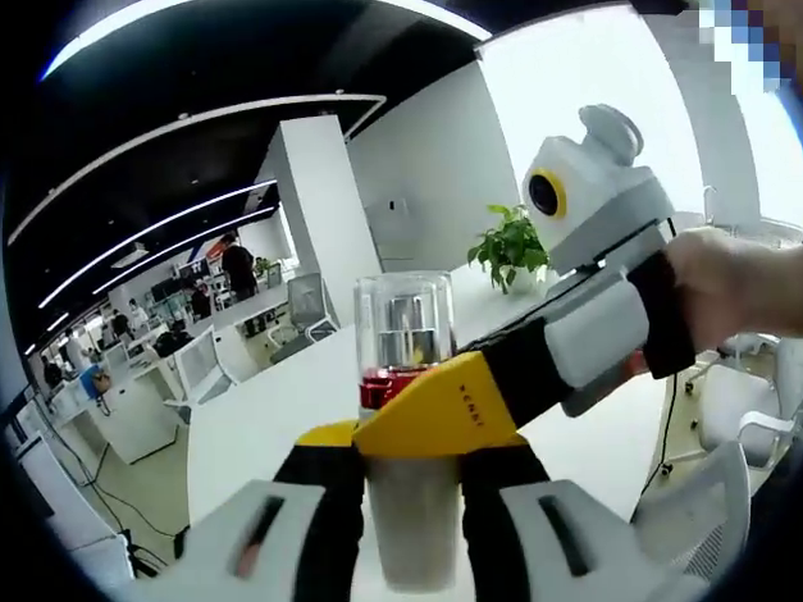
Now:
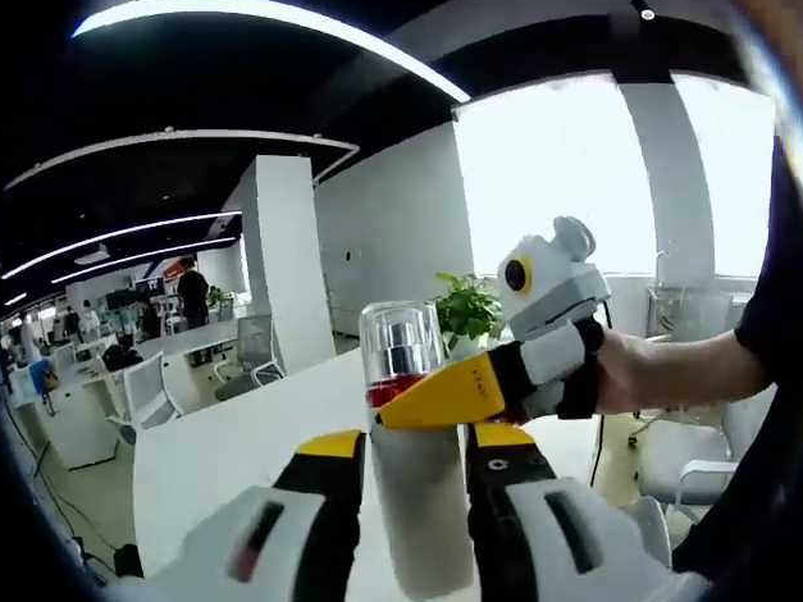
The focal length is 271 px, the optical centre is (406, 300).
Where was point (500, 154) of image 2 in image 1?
[532, 87]
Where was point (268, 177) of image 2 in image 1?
[296, 141]
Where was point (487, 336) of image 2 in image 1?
[545, 268]
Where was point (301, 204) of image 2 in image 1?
[336, 160]
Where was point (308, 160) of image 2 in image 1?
[334, 118]
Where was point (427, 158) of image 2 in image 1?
[457, 99]
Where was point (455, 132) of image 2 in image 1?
[482, 71]
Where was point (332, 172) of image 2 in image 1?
[362, 125]
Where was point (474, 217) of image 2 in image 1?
[516, 152]
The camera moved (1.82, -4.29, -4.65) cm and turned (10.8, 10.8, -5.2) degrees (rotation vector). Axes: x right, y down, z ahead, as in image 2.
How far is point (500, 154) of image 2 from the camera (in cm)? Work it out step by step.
In image 1: (532, 87)
Lens distortion: too large to triangulate
Estimated depth ≈ 218.8 cm
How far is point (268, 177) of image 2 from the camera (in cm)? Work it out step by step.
In image 1: (296, 141)
Lens distortion: too large to triangulate
Estimated depth ≈ 249.0 cm
